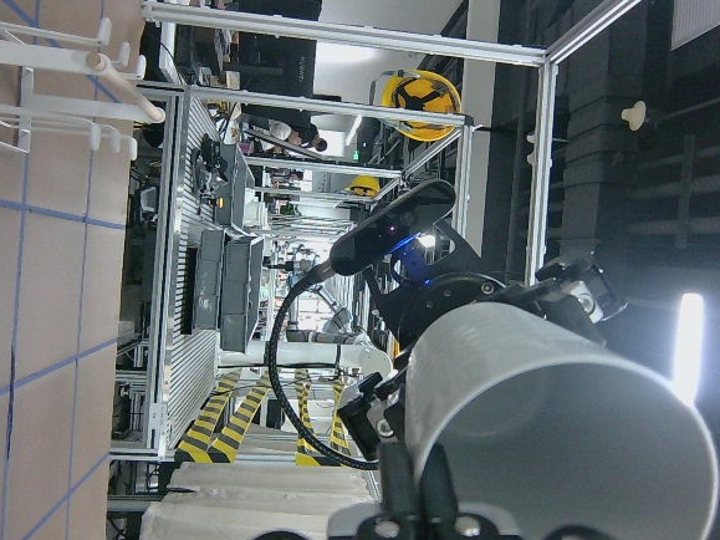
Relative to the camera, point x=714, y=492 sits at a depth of 14.5 cm.
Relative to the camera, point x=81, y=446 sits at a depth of 107.4 cm.
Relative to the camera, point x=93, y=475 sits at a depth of 115.5 cm.
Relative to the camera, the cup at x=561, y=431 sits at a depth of 20.7 cm.
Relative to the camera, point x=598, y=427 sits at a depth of 18.9 cm.
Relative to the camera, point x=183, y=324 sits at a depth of 201.5 cm.
